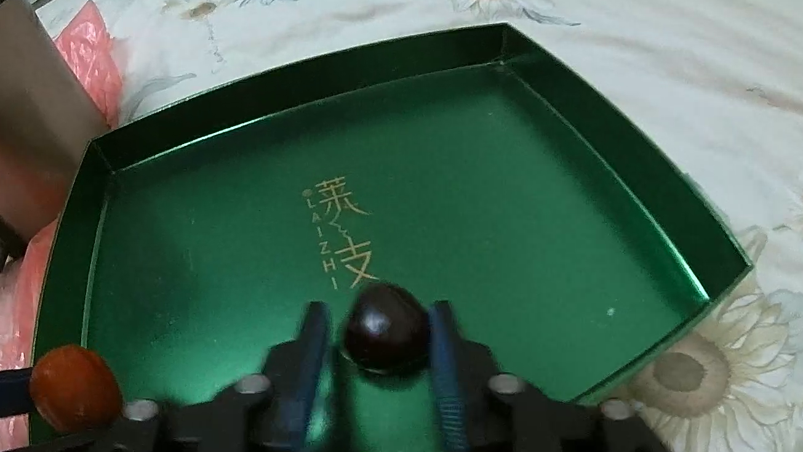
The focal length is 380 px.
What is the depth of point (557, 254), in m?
0.151
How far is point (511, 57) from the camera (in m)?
0.236
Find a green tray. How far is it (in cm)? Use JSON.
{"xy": [455, 165], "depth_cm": 18.9}
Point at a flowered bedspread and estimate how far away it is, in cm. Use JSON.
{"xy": [629, 24], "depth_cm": 25.5}
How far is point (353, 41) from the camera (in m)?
0.268
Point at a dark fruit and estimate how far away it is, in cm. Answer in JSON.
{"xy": [387, 329], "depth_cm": 10.9}
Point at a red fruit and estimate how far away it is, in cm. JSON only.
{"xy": [75, 393], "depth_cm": 8.0}
